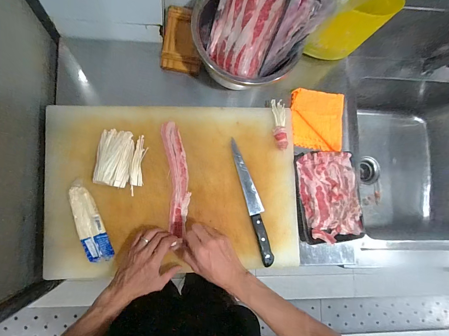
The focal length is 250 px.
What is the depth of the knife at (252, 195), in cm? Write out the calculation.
Opposite edges: (233, 139), (269, 266)
Actual size parallel to the image plane: about 31.7 cm
Size in the image = sqrt((269 - 233)^2 + (266 - 139)^2) = 132 px
Depth = focal length * actual size / size in the image = 250 * 31.7 / 132 = 60.0 cm
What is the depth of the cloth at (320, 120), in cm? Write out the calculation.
Opposite edges: (317, 91), (317, 150)
Actual size parallel to the image plane: about 15.4 cm
Size in the image = 150 - 91 = 59 px
Depth = focal length * actual size / size in the image = 250 * 15.4 / 59 = 65.3 cm
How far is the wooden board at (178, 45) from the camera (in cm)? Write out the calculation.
Opposite edges: (187, 7), (178, 72)
Actual size parallel to the image plane: about 16.9 cm
Size in the image = sqrt((187 - 178)^2 + (72 - 7)^2) = 66 px
Depth = focal length * actual size / size in the image = 250 * 16.9 / 66 = 64.0 cm
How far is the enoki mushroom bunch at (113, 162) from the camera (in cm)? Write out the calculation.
Opposite edges: (120, 130), (110, 186)
Actual size parallel to the image plane: about 12.8 cm
Size in the image = sqrt((120 - 110)^2 + (186 - 130)^2) = 57 px
Depth = focal length * actual size / size in the image = 250 * 12.8 / 57 = 56.1 cm
